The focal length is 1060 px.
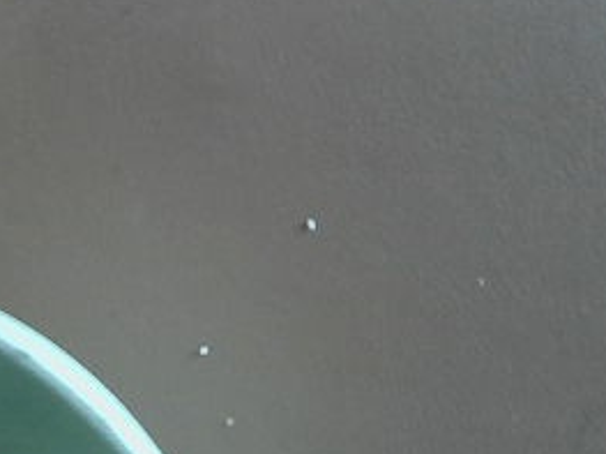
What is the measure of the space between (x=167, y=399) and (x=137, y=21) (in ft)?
0.220

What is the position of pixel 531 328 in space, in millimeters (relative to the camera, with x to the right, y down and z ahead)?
(39, 17, 191)

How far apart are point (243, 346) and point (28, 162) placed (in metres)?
0.050

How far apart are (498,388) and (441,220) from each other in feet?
0.100

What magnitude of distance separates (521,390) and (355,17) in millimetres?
70

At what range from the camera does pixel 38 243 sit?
187mm

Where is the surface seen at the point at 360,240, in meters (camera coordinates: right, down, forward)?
(0.010, 0.002, 0.189)

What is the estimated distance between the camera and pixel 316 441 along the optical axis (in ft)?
0.629

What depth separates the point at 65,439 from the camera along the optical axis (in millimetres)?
175

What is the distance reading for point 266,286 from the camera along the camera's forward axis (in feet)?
0.620

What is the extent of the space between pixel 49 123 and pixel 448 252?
7.3 centimetres

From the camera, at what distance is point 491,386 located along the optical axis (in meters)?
0.192

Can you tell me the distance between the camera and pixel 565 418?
193 millimetres

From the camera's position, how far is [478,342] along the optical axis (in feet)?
0.626

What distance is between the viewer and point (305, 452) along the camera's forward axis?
0.192 meters

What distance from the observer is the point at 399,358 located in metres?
0.191

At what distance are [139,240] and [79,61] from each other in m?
0.034

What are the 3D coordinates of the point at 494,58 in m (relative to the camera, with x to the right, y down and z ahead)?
(0.032, -0.029, 0.187)
